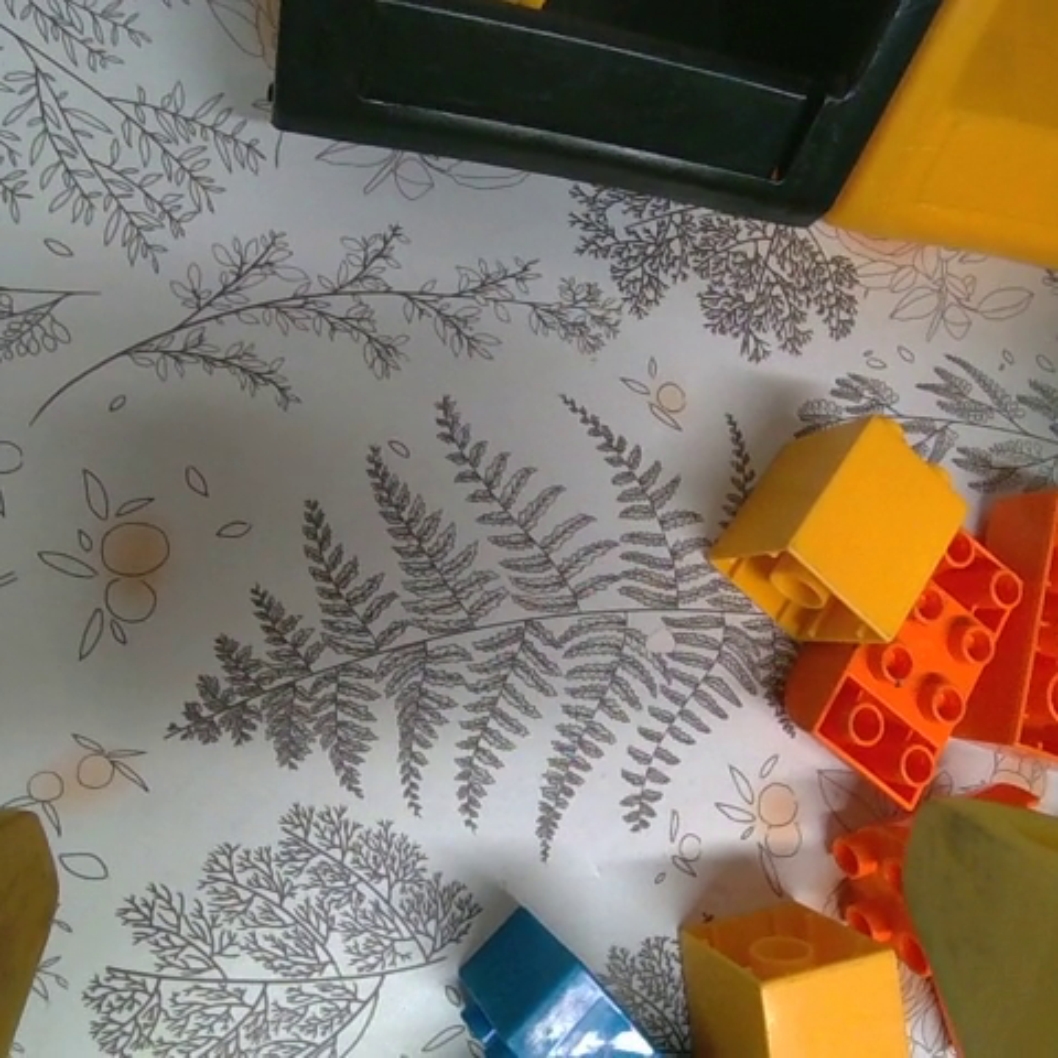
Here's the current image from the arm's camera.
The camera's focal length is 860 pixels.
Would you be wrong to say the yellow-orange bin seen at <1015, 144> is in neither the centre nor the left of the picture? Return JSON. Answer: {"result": "no"}
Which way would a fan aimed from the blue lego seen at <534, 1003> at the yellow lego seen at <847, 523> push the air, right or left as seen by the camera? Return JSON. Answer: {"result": "right"}
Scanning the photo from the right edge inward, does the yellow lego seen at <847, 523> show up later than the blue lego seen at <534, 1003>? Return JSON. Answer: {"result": "no"}
